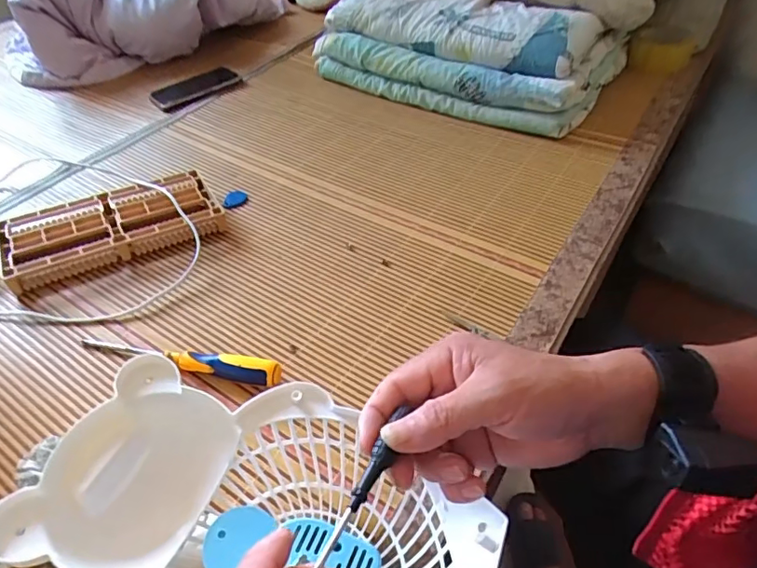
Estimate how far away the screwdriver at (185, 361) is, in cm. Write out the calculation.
Edge pixels: (82, 339), (282, 378)
Physical size across the line of sight ≈ 21.0 cm
Apparent size = √((282 − 82)² + (378 − 339)²) = 204 px
Focal length ≈ 530 px
Depth = focal length × physical size / apparent size = 530 × 21.0 / 204 = 54.6 cm
